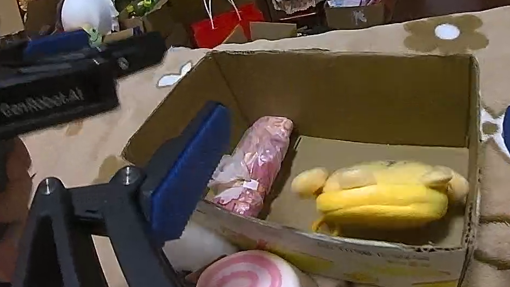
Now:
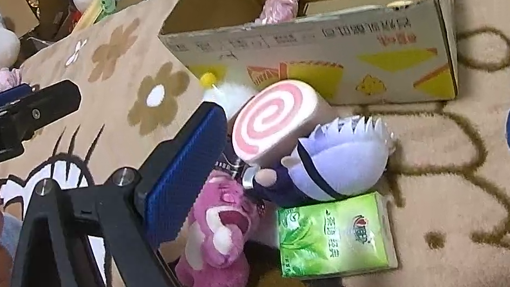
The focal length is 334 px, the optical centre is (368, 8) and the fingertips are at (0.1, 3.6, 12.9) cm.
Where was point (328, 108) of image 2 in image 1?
[308, 286]
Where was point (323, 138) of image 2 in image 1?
out of view
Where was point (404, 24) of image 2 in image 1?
[422, 258]
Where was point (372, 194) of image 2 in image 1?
out of view
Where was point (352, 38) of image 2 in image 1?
[353, 254]
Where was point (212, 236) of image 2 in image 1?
out of view
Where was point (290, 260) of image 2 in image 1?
out of view
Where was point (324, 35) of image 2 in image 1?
[320, 245]
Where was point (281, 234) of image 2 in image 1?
out of view
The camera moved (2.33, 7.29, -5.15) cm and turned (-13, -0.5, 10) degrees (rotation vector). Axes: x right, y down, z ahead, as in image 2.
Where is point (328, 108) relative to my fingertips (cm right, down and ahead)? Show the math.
In image 1: (308, 286)
Lens distortion: too large to triangulate
Estimated depth ~ 24.8 cm
Right of the camera ~ -3.1 cm
Down from the camera ~ 7.7 cm
From the fingertips = (right, down, depth) - fingertips = (-3.1, 7.7, 24.8) - (0.1, 3.6, 12.9) = (-3.2, 4.1, 11.9) cm
Would the fingertips close on that exact spot? no
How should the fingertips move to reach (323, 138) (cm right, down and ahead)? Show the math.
In image 1: out of view, so can't triangulate
Estimated depth ~ 19.1 cm
Right of the camera ~ -2.7 cm
Down from the camera ~ 7.9 cm
From the fingertips = (right, down, depth) - fingertips = (-2.7, 7.9, 19.1) - (0.1, 3.6, 12.9) = (-2.8, 4.3, 6.2) cm
Would the fingertips close on that exact spot? no
